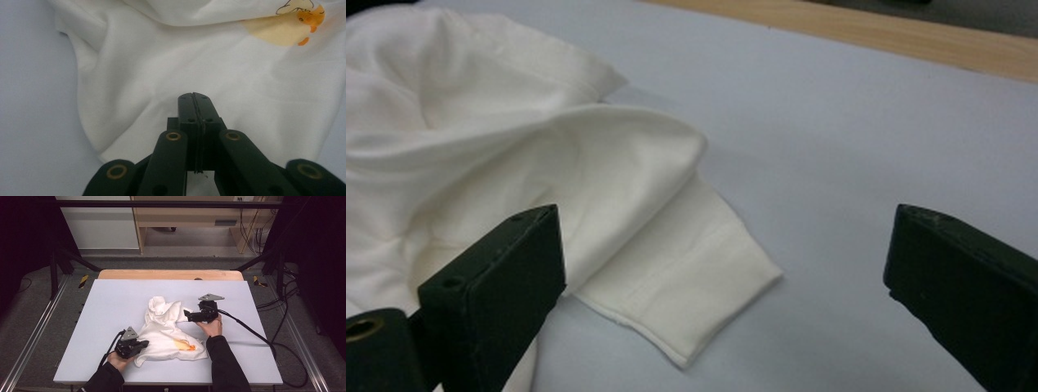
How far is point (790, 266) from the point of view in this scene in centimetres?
15.7

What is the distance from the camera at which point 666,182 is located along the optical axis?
169 mm

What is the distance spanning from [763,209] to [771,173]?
0.084ft

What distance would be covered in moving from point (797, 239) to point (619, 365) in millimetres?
95

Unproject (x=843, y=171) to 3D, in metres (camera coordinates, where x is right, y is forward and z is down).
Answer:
(0.082, 0.192, -0.014)

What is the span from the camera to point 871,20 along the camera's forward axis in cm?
32.2

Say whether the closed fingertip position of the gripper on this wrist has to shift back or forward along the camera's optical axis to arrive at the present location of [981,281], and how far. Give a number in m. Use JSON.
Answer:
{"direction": "back", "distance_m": 0.045}

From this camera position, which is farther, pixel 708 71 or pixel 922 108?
pixel 708 71

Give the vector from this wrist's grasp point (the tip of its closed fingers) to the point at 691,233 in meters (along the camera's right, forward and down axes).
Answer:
(-0.009, 0.054, 0.011)

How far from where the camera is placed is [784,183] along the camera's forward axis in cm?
18.9

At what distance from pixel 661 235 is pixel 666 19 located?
9.35 inches

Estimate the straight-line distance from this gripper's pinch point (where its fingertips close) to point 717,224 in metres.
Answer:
0.06

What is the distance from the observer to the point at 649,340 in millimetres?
146

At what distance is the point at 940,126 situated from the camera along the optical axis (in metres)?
0.20

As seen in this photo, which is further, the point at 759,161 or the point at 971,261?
the point at 759,161

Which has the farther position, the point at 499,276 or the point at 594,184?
the point at 594,184

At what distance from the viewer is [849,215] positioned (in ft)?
0.56

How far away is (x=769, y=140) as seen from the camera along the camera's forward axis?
21.2cm

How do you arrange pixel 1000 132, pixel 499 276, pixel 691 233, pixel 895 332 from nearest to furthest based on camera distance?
pixel 499 276, pixel 895 332, pixel 691 233, pixel 1000 132

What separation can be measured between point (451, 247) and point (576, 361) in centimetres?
8.9

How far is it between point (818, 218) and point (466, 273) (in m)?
0.15

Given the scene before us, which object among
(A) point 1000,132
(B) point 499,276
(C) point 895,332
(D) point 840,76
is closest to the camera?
(B) point 499,276

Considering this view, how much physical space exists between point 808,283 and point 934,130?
129 mm

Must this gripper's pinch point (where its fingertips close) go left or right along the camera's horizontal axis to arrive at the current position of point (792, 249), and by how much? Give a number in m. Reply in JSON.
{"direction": "right", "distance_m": 0.038}

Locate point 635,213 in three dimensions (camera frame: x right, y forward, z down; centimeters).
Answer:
(-2.6, 16.6, 0.8)

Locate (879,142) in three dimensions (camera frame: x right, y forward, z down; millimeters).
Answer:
(107, 202, -30)

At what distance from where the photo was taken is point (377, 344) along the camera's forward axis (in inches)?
2.04
